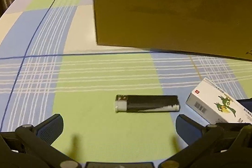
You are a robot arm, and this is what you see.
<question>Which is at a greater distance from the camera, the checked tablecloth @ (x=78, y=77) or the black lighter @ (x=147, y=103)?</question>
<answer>checked tablecloth</answer>
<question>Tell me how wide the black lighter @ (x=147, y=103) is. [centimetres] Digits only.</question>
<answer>2.1</answer>
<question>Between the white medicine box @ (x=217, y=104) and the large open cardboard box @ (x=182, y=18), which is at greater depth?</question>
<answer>large open cardboard box</answer>
